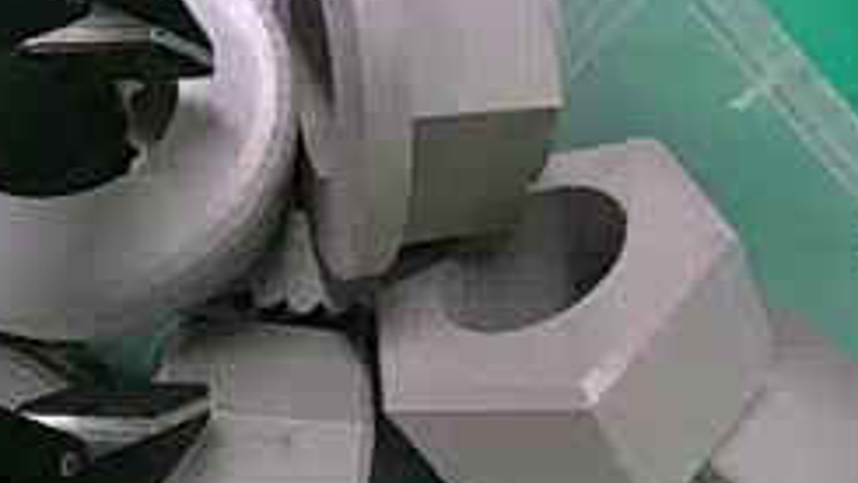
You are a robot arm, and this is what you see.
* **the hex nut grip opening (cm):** 9
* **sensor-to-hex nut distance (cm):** 16
